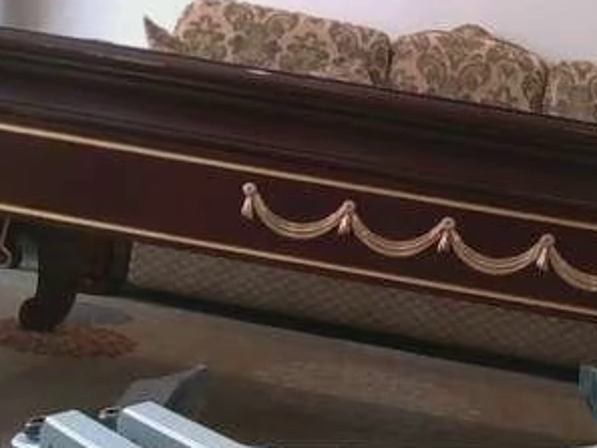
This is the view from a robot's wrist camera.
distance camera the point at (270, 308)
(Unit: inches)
81.5 inches from the camera.

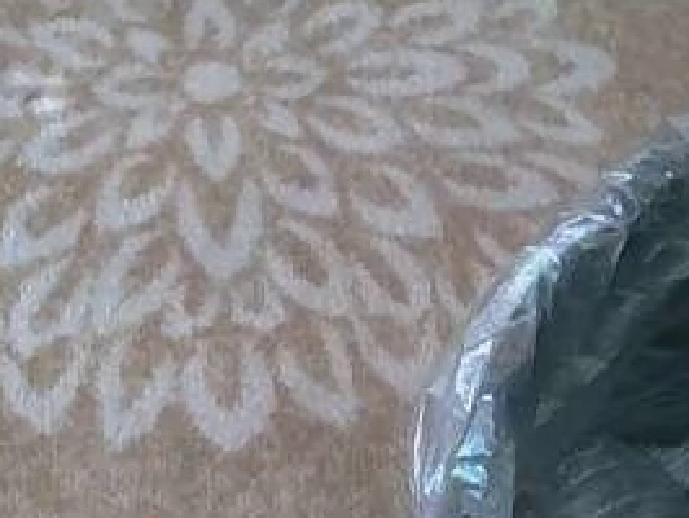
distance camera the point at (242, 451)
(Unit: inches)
17.7 inches from the camera.

